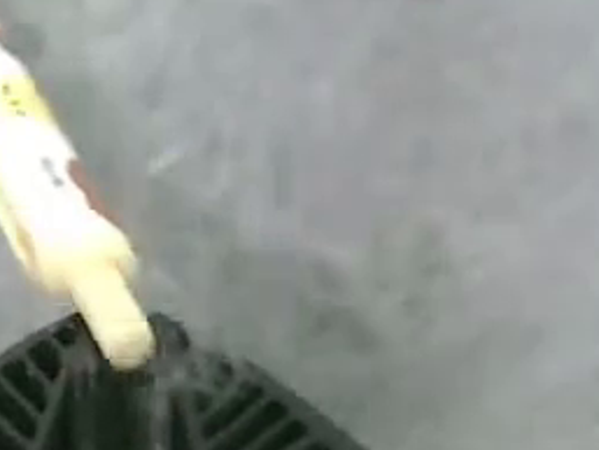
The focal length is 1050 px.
Operator: Let me check the distance from the surface at [22, 290] to the surface at [287, 5]. Measure in centimeters. Roughly is fine. Number only.
Robot: 9
Operator: Say the depth of the surface at [22, 290]. Measure in centimeters. Roughly is fine. Number only.
Robot: 20
Operator: how far away is the surface at [245, 430] from the camera in this shot
Measure in centimeters. Roughly is fine. Number only.
Robot: 11
Operator: At what distance from the camera does the surface at [222, 327] appear (centimeters)? Roughly is fine. Number only.
Robot: 21
Operator: Between the surface at [52, 434] and the surface at [346, 294], which is at greater depth?
Robot: surface at [346, 294]
